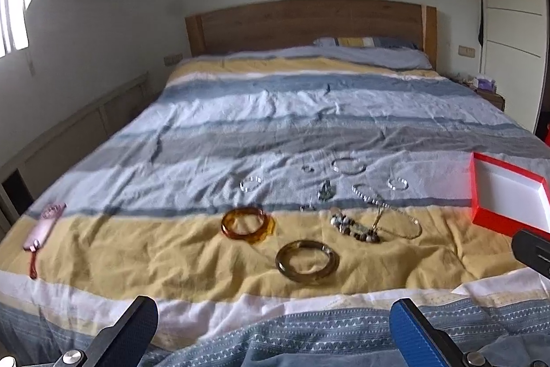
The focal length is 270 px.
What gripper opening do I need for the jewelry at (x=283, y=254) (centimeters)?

Approx. 8.2 cm

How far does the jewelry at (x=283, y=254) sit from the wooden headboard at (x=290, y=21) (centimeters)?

Approx. 188.0 cm

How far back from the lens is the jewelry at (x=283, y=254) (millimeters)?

Approx. 365 mm

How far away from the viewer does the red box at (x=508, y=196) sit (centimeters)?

Approx. 41.6 cm

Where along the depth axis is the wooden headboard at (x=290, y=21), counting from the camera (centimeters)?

Approx. 156.5 cm

